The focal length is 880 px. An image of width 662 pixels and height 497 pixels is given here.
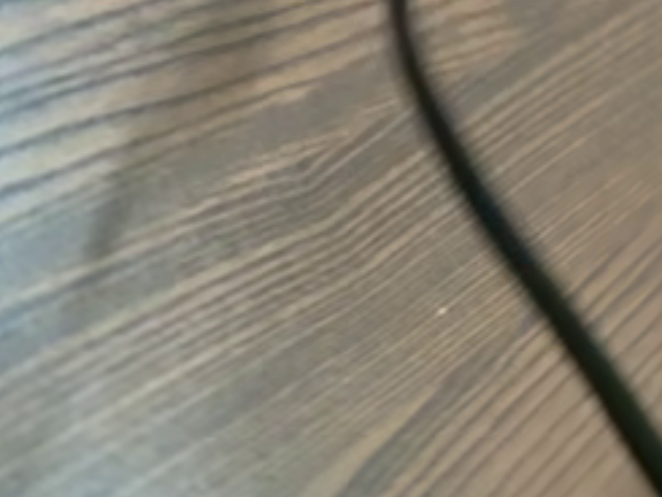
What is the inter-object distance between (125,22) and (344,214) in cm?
8.8

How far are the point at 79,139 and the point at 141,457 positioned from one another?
89mm

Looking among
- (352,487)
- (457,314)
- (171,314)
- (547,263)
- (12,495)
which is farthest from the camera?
(547,263)

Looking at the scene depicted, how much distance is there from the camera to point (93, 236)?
23.9 cm

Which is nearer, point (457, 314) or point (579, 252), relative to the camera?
point (457, 314)

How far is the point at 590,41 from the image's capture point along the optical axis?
35.3 cm

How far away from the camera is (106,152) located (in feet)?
0.794

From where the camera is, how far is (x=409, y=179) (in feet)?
0.985

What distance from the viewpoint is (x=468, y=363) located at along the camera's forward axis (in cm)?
31.3

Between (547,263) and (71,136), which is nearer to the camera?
(71,136)

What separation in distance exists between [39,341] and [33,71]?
70mm

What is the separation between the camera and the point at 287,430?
0.270 metres

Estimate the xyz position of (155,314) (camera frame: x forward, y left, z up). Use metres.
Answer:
(0.248, 0.049, -0.019)

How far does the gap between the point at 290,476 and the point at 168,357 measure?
0.056m

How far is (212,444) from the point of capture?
25.6cm

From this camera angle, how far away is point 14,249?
0.746 ft

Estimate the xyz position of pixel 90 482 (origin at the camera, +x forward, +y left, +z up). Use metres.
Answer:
(0.235, 0.065, -0.064)

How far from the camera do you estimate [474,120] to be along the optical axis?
1.042 ft

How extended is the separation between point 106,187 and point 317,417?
3.79 inches

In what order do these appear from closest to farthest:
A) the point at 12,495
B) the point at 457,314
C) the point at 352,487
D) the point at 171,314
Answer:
the point at 12,495 → the point at 171,314 → the point at 352,487 → the point at 457,314

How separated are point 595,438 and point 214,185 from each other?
0.192 metres

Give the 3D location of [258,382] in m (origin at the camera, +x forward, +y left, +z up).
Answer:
(0.265, 0.022, -0.041)

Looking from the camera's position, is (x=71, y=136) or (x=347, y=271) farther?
(x=347, y=271)
